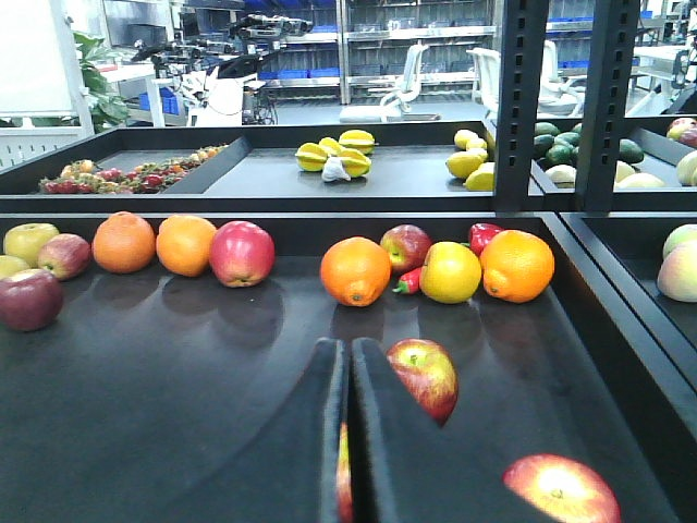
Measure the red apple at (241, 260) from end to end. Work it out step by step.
Real span ~ 9.4 cm
Edges: (241, 221), (241, 286)
Apparent span = 286 - 221 = 65 px
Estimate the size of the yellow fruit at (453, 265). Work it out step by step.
Real span ~ 8.0 cm
Edges: (441, 302), (461, 244)
Apparent span = sqrt((461 - 441)**2 + (302 - 244)**2) = 61 px
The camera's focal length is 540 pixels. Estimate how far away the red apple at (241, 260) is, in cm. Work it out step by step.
Distance = focal length * real span / apparent span = 540 * 9.4 / 65 = 78.1 cm
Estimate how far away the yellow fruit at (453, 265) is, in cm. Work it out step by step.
Distance = focal length * real span / apparent span = 540 * 8.0 / 61 = 70.8 cm
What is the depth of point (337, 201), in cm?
97.6
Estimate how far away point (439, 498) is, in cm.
6.3
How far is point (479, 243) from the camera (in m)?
0.776
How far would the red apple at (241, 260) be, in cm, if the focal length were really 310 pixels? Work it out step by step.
Distance = focal length * real span / apparent span = 310 * 9.4 / 65 = 44.8 cm
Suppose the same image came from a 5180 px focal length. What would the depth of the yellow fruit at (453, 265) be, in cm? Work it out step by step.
Distance = focal length * real span / apparent span = 5180 * 8.0 / 61 = 679.3 cm
